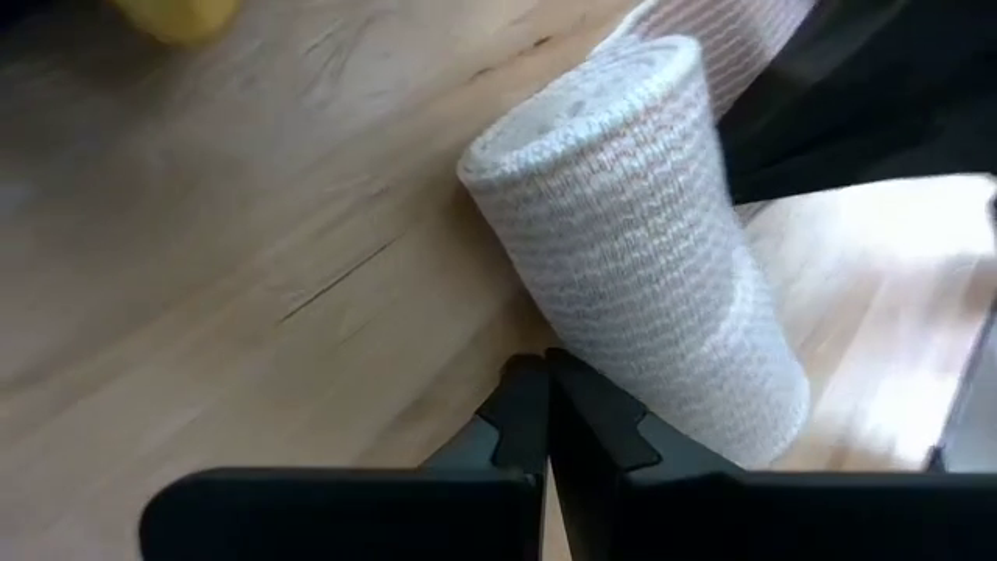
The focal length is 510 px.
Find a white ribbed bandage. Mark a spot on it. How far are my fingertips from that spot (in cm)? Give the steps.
Where the fingertips would meet: pixel (548, 373), depth: about 11.0 cm
White ribbed bandage: pixel (589, 172), depth: about 8.0 cm
Ahead = object depth - fingertip depth = 8.0 - 11.0 = -3.0 cm
Right of the fingertips: about 0.4 cm
Down from the fingertips: about -3.7 cm
Distance = sqrt(ahead^2 + right^2 + down^2) = sqrt((-3.0)^2 + 0.4^2 + (-3.7)^2) = 4.8 cm
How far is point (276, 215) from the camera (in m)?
0.080
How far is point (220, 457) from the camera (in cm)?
7.8
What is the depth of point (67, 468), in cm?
6.7
